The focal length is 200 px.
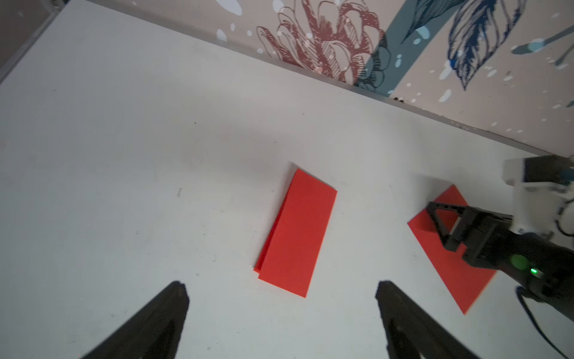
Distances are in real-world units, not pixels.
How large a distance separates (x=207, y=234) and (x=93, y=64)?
0.284m

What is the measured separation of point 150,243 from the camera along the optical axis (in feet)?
0.770

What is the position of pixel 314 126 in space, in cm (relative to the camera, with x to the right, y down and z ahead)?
(5.3, -7.9, 34.7)

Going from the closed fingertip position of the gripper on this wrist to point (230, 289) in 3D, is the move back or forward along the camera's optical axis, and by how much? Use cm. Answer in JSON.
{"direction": "forward", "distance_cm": 14.4}

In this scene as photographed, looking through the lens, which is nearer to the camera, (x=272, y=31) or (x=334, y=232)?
(x=334, y=232)

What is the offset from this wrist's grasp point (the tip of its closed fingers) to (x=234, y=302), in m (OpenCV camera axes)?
(-0.058, 0.089, 0.140)

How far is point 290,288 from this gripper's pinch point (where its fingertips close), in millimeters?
179

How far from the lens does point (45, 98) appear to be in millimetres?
258

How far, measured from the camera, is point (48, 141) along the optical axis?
0.243 m

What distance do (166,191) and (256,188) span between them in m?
0.115

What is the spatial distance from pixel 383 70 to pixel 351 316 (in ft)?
1.363

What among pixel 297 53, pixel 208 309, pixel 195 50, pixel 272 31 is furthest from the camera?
pixel 297 53

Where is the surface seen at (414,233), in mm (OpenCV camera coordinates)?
(213, 89, 327)

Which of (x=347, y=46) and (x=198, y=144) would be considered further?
(x=347, y=46)

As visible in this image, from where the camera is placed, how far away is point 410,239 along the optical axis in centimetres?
32.2

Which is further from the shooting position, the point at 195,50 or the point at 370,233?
the point at 195,50

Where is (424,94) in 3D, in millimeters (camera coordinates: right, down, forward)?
(311, -166, 441)

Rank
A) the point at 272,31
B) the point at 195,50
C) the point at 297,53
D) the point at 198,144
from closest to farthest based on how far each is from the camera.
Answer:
the point at 198,144 < the point at 195,50 < the point at 272,31 < the point at 297,53

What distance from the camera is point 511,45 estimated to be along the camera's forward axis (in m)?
0.352

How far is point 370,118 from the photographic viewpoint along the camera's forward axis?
386 mm

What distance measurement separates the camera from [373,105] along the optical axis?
40.0cm

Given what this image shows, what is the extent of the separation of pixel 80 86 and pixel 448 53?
60.1cm

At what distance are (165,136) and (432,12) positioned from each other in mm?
450

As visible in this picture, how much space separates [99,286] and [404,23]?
0.546 meters

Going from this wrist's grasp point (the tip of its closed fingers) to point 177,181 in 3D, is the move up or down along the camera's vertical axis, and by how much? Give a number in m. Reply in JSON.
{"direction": "up", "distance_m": 0.043}

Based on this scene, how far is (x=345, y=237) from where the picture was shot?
0.972 ft

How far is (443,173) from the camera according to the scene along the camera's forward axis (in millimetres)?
388
